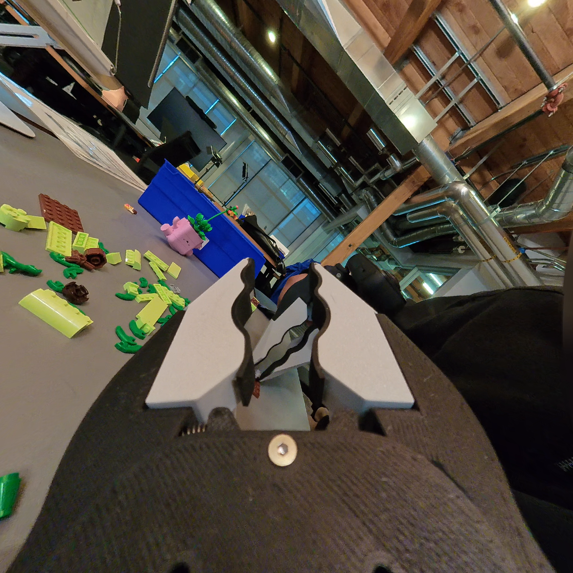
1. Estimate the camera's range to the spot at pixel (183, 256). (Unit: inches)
approximately 17.6 in
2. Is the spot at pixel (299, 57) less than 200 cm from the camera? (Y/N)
N
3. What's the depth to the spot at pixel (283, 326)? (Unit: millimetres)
approximately 275 mm
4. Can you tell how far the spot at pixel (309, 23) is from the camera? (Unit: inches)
approximately 92.4 in
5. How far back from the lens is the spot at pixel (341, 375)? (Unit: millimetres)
approximately 70 mm
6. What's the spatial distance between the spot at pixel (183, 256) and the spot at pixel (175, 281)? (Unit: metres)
approximately 0.130 m
